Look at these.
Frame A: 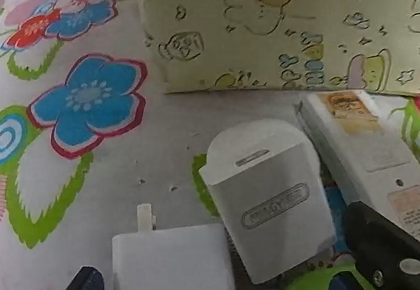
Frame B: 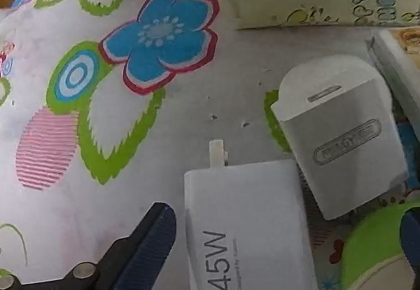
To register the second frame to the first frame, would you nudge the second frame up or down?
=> down
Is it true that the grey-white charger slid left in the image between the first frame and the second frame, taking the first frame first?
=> no
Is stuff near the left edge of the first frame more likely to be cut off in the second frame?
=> no
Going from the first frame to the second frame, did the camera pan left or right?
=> left
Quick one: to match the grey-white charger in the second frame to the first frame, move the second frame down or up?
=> down
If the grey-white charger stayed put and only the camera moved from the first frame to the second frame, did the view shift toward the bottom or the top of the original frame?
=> the bottom
